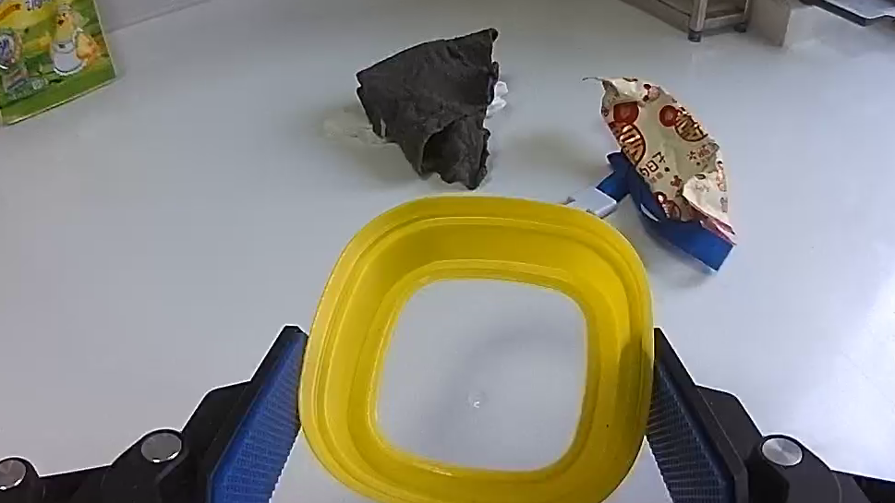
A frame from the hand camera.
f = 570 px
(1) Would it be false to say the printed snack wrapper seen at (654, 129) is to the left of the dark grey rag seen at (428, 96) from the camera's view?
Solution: yes
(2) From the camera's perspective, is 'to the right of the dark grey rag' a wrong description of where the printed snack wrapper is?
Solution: no
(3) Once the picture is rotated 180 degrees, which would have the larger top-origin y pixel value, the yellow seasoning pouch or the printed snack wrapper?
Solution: the yellow seasoning pouch
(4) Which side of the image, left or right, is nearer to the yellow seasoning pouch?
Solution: left
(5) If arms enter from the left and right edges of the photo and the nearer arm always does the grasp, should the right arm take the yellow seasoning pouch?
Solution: no
